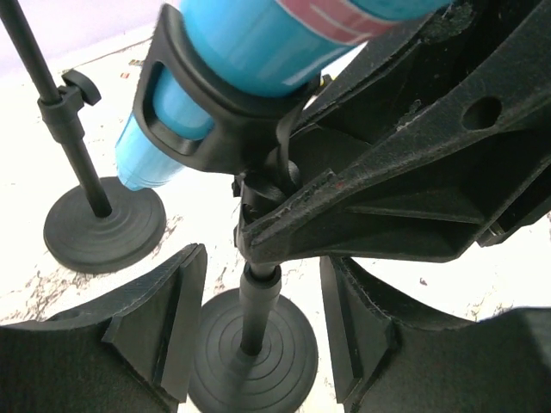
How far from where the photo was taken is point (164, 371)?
0.306ft

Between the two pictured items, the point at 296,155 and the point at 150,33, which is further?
the point at 150,33

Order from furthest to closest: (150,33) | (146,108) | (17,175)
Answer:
(150,33), (17,175), (146,108)

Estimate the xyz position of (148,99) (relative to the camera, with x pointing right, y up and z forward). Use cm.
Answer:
(-3.6, 3.1, 9.4)

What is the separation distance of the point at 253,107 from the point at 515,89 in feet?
0.204

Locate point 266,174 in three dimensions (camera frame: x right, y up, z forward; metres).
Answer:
(-0.004, 0.012, 0.115)

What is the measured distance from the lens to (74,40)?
524mm

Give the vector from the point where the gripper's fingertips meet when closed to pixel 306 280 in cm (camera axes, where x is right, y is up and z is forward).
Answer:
(3.4, -5.0, 18.3)

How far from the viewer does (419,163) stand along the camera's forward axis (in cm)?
9.3

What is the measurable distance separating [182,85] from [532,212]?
0.383 feet

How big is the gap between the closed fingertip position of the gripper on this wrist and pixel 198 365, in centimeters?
16.0

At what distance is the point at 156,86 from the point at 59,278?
0.286 meters

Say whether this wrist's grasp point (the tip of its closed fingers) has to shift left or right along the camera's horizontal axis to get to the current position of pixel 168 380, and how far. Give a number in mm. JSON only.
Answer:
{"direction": "left", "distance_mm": 25}

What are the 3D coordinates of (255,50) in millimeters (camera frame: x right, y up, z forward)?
(-5, 33, 69)

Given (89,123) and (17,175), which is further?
(89,123)

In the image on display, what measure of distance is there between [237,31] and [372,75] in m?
0.061

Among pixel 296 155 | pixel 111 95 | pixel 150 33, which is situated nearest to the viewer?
pixel 296 155

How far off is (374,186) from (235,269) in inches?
9.64

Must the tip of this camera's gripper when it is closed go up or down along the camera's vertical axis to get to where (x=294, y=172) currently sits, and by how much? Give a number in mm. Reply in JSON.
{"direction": "up", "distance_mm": 33}

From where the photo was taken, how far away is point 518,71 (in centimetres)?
7.9

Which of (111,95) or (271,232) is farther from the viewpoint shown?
(111,95)

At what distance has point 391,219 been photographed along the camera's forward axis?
122 millimetres

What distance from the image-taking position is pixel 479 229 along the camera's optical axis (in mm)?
113

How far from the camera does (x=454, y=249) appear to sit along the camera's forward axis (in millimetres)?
124

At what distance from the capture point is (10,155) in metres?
0.385

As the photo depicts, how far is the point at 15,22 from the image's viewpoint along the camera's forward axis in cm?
18.8

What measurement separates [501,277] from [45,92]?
0.446 metres
